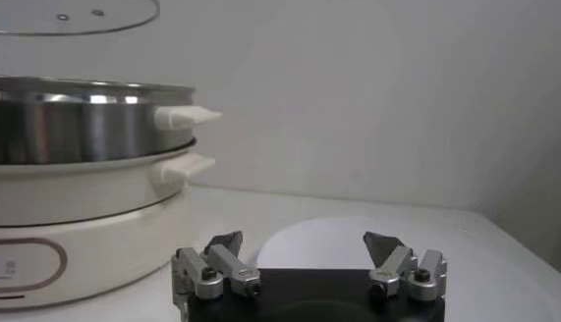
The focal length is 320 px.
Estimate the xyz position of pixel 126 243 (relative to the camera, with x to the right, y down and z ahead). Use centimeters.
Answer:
(-16.2, 8.7, 34.1)

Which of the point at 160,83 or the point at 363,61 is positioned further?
the point at 160,83

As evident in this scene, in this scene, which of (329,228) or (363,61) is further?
(363,61)

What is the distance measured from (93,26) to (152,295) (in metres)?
0.611

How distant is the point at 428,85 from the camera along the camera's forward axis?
0.626 m

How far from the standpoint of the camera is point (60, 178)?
293 mm

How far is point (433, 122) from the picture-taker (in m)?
0.639

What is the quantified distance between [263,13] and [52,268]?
1.804ft

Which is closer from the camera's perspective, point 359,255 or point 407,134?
point 359,255

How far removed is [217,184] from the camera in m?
0.728

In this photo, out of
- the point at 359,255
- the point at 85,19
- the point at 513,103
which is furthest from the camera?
the point at 85,19

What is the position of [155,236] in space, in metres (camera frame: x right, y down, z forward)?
(-0.142, 0.086, 0.370)

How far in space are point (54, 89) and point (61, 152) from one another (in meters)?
0.054

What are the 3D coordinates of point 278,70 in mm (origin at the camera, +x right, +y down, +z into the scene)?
(-4, -186, 661)

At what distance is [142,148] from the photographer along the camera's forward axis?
334 millimetres

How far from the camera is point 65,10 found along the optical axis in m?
0.696

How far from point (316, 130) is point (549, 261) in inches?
22.78

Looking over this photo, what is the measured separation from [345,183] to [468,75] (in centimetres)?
32.1

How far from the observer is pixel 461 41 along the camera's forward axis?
601 mm

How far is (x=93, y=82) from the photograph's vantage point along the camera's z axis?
0.976 ft

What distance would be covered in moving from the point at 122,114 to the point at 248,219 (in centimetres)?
31.6

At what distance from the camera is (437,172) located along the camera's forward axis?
0.660 metres

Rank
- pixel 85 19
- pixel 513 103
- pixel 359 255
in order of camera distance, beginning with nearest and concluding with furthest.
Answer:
1. pixel 359 255
2. pixel 513 103
3. pixel 85 19
